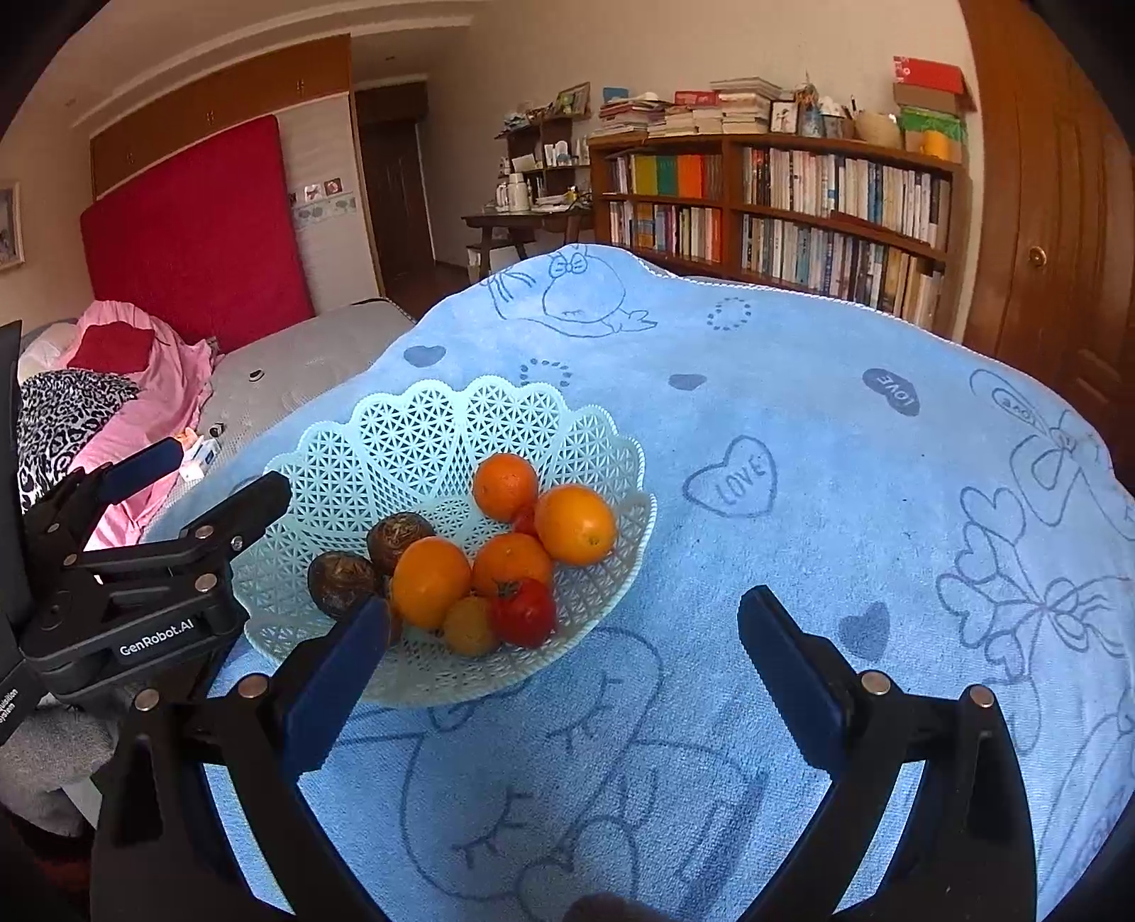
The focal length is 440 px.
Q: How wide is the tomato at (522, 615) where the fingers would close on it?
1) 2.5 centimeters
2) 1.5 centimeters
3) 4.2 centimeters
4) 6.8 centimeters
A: 1
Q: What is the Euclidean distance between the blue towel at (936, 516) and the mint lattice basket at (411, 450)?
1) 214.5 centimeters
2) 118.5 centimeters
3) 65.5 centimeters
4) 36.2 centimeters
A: 4
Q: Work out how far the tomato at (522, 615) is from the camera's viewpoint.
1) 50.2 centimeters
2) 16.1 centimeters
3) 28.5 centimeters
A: 2
